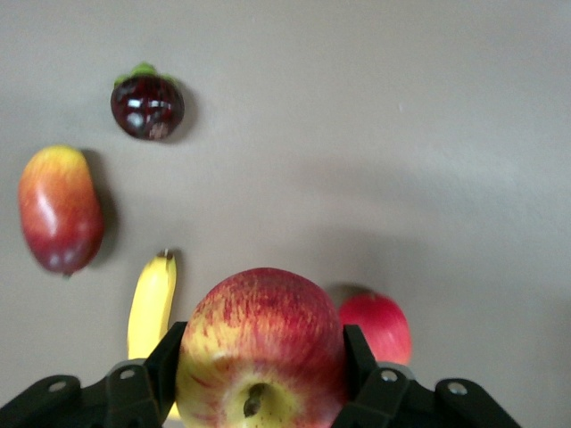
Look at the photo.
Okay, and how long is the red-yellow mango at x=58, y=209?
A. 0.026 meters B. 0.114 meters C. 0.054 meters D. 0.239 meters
B
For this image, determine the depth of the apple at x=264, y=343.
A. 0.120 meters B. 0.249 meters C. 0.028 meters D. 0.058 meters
A
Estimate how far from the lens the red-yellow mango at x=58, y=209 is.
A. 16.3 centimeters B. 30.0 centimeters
B
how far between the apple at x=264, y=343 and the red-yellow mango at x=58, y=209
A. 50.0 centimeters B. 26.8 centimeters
B
